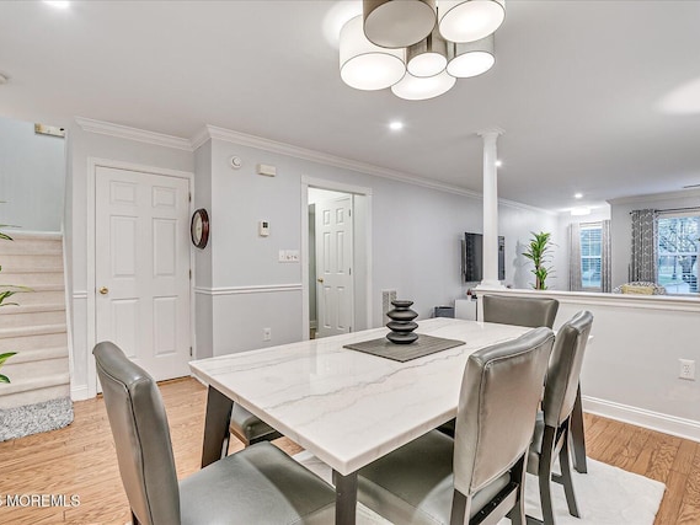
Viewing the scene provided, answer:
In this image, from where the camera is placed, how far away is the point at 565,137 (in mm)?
3586

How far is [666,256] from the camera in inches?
269

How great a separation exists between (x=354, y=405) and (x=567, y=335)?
0.87m

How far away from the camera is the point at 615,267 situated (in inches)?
287

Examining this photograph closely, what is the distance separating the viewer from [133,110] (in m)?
2.86

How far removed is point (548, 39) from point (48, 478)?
11.6 ft

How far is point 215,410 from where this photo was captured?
142 cm

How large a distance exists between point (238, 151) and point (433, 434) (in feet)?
9.81

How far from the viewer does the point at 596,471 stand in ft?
6.63

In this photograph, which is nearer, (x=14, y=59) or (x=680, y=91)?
(x=14, y=59)

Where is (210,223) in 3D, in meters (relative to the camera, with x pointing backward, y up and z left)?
(-3.31, 0.35, 1.25)

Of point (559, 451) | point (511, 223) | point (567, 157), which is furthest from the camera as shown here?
point (511, 223)

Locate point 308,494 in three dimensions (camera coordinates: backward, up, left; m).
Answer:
(-1.03, -0.65, 0.12)

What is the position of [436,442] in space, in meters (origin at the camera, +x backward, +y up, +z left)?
(-1.31, -0.63, -0.30)

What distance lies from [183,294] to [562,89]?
359cm

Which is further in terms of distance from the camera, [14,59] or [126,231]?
[126,231]

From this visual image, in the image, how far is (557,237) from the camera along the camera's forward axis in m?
8.89

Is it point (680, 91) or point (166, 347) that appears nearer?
point (680, 91)

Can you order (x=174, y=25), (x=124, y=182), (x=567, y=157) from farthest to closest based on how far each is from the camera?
(x=567, y=157) → (x=124, y=182) → (x=174, y=25)

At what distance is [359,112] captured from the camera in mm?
2947

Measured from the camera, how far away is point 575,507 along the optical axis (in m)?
1.65

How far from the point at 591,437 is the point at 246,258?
119 inches

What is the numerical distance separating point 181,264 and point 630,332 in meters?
3.79
